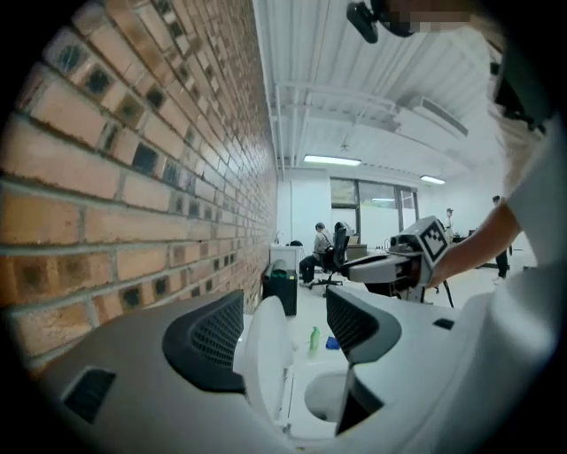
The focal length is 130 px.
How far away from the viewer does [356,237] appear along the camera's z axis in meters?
3.510

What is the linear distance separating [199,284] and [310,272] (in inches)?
91.59

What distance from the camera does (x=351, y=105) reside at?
1.562 meters

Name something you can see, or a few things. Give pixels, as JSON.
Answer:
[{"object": "lid", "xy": [266, 350]}]

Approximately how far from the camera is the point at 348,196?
363.7cm

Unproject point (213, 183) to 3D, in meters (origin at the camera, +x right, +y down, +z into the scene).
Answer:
(-0.253, -0.137, 0.423)

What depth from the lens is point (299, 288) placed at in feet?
7.634

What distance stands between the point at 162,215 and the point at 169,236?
52mm

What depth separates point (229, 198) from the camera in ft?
1.882

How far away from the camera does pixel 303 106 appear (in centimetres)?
143.9

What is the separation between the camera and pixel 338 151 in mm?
2801

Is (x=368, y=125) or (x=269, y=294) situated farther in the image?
(x=368, y=125)

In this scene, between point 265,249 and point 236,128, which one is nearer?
point 236,128

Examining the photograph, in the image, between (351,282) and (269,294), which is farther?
(351,282)

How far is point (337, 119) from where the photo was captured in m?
1.723

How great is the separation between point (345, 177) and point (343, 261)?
2.579 metres

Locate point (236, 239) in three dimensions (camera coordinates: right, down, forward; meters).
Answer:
(-0.258, 0.093, 0.683)

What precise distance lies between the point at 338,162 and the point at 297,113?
1.351 m
